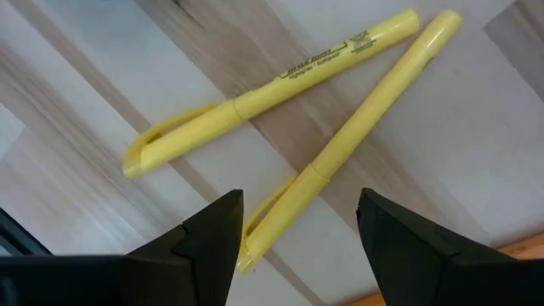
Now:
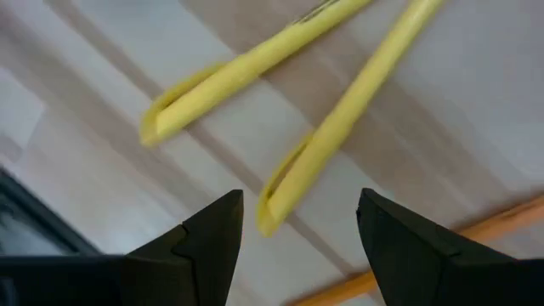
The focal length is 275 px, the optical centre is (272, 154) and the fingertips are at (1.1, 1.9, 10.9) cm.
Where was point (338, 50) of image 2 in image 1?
[322, 103]
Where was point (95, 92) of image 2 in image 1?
[80, 118]
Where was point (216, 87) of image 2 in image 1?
[204, 127]
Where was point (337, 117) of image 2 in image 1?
[321, 162]
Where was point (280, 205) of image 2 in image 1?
[260, 242]
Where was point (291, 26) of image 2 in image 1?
[280, 80]
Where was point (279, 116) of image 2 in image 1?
[262, 158]
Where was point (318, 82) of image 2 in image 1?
[302, 129]
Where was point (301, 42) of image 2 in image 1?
[288, 95]
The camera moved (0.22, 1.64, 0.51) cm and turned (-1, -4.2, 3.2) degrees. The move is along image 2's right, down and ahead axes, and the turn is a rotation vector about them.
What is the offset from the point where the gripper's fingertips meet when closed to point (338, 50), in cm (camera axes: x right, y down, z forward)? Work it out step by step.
Match in image 1: (322, 103)
Lens distortion: small
Corrected for the turn = (322, 103) rotated by (1, 4.2, -3.2) degrees = (340, 94)
Shift in y = 94 - 50 = 44 px
Pixels from centre = 94 - 154 = -60 px
Depth = (focal length · move down - pixels from centre · move ahead) / shift = (275 · 1.64 - (-60) · 0.51) / 44 = (451 - (-30.6)) / 44 = 481.6 / 44 = 10.9 cm
Right of the camera = (x - centre x) · depth / focal length = (338 - 272) · 10.9 / 275 = 2.6 cm
Down from the camera = (y - centre y) · depth / focal length = (50 - 154) · 10.9 / 275 = -4.1 cm
From the fingertips = (right, down, depth) - fingertips = (2.6, -4.1, 10.9) - (1.1, 1.9, 10.9) = (1.5, -6.0, 0.0) cm
Between the fingers? no
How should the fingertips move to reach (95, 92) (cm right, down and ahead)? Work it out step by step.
Match in image 1: (80, 118)
Lens distortion: small
Corrected for the turn = (80, 118) rotated by (1, 4.2, -3.2) degrees = (106, 125)
Shift in y = 125 - 92 = 33 px
Pixels from centre = 125 - 154 = -29 px
Depth = (focal length · move down - pixels from centre · move ahead) / shift = (275 · 1.64 - (-29) · 0.51) / 33 = (451 - (-14.79)) / 33 = 465.79 / 33 = 14.1 cm
Right of the camera = (x - centre x) · depth / focal length = (95 - 272) · 14.1 / 275 = -9.1 cm
Down from the camera = (y - centre y) · depth / focal length = (92 - 154) · 14.1 / 275 = -3.2 cm
From the fingertips = (right, down, depth) - fingertips = (-9.1, -3.2, 14.1) - (1.1, 1.9, 10.9) = (-10.2, -5.1, 3.2) cm
Between the fingers? no
